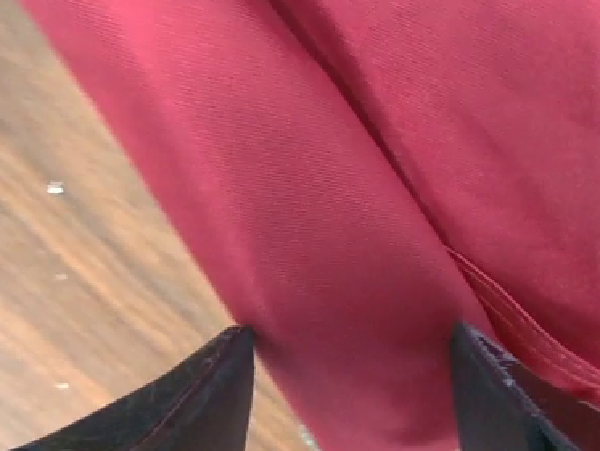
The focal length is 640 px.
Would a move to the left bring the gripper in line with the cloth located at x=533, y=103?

no

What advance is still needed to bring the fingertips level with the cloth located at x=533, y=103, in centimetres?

2.8 centimetres ahead.

